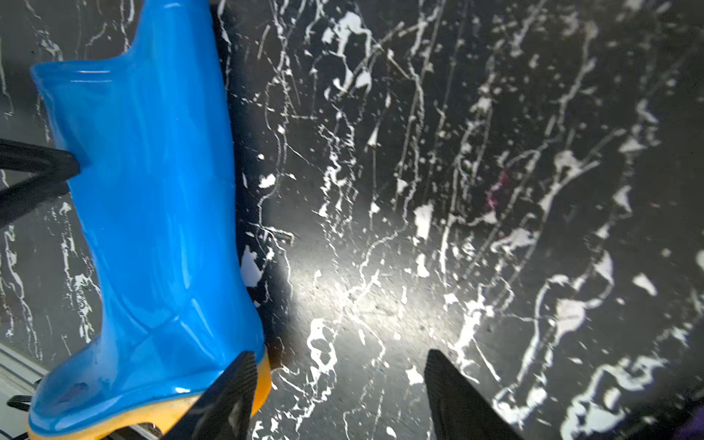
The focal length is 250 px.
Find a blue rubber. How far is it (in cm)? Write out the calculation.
Location: (138, 109)
Edge pixels: (96, 60), (150, 403)
Span in pixels = √((150 − 96)² + (403 − 60)²) = 347 px
True span ≈ 24.7 cm
Distance = focal length × true span / span in pixels = 250 × 24.7 / 347 = 17.8 cm
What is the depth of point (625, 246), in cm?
12.6
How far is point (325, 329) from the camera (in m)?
0.190
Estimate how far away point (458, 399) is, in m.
0.070
